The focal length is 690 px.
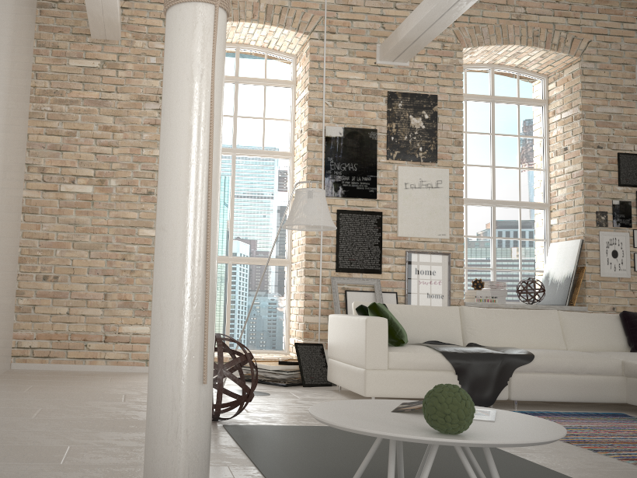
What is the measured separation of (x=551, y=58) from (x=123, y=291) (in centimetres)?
573

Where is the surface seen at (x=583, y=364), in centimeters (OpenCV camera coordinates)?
(205, 97, 581)

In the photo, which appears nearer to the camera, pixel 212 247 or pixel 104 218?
pixel 212 247

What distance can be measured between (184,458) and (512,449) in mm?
2251

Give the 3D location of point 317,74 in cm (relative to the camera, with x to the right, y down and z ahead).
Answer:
(-2, -182, 770)

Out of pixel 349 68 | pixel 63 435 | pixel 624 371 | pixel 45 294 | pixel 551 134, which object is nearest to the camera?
pixel 63 435

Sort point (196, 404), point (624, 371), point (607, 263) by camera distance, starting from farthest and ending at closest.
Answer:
point (607, 263), point (624, 371), point (196, 404)

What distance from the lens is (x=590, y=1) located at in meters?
8.64

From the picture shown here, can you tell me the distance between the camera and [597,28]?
8.63 m

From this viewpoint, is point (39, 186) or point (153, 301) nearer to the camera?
point (153, 301)

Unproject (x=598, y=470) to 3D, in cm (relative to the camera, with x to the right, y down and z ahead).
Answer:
(134, 112, 363)

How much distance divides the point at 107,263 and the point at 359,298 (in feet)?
8.82

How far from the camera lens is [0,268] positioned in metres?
5.85

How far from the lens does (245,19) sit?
24.8 feet

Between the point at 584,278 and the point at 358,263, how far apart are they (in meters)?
2.64

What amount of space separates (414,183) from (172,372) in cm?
576

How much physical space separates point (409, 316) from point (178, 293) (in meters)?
4.13

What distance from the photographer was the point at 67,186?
271 inches

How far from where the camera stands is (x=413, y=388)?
5.44 metres

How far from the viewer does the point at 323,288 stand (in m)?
7.51

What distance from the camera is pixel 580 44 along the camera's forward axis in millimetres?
8544

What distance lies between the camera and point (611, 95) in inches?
338

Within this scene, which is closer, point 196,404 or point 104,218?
point 196,404
